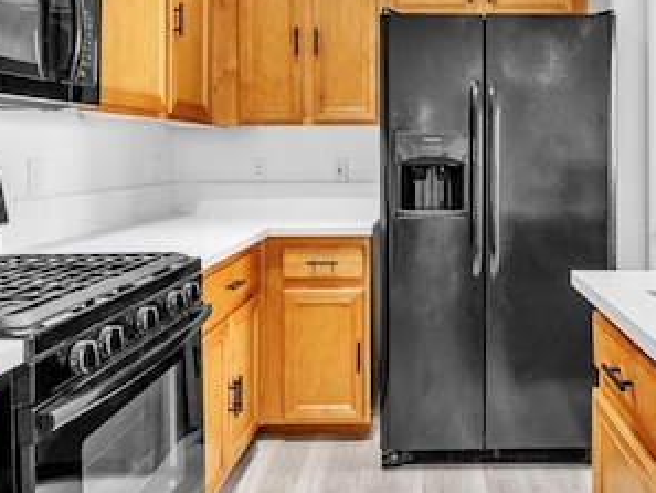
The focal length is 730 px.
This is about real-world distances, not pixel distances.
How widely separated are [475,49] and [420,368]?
4.08 ft

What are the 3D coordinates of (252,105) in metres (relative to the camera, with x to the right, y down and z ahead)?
(-0.35, -0.68, 3.49)

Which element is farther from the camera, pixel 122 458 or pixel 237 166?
pixel 237 166

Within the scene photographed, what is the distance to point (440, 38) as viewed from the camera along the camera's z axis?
8.77 ft

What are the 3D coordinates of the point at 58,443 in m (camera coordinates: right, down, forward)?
(-0.46, 0.34, 1.42)

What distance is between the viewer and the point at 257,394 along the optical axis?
3.13 m

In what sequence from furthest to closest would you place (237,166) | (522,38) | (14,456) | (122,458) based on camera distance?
(237,166)
(522,38)
(122,458)
(14,456)

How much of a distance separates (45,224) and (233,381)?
0.83m

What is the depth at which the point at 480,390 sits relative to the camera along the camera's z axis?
2.86 metres

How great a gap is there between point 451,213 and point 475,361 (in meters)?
0.58

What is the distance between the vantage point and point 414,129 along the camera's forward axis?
2.74 m

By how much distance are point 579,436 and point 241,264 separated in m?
1.44

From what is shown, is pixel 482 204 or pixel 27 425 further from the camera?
pixel 482 204

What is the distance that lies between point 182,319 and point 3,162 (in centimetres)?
84

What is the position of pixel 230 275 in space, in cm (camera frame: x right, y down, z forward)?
(-33, 9, 265)

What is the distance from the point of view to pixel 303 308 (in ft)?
10.2

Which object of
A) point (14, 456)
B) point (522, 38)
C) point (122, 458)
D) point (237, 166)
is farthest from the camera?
point (237, 166)

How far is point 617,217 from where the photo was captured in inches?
109

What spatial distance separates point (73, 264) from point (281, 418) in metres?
1.43

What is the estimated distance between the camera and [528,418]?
2.84 metres

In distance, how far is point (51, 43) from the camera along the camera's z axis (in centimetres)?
189

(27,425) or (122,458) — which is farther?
(122,458)

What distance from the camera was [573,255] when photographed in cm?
273
